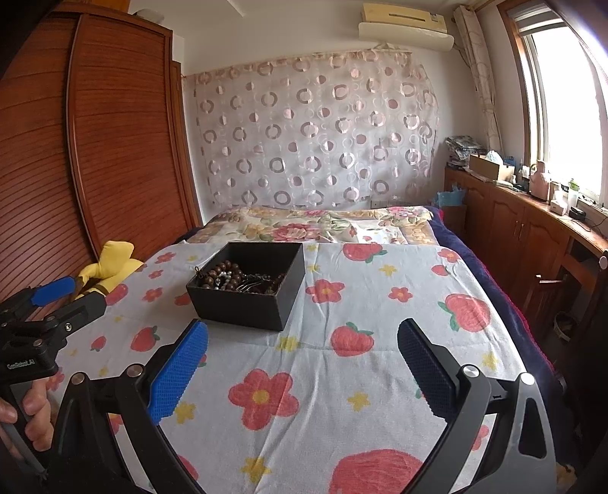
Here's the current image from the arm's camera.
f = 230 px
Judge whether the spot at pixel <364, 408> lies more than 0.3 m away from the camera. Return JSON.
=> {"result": false}
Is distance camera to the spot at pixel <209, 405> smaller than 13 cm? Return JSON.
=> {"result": false}
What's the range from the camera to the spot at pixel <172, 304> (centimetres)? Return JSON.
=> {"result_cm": 33.2}
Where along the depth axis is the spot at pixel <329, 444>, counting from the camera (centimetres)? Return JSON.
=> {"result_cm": 14.6}
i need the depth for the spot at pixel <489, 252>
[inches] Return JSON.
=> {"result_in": 48.8}
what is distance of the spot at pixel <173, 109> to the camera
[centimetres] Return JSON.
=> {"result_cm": 104.9}
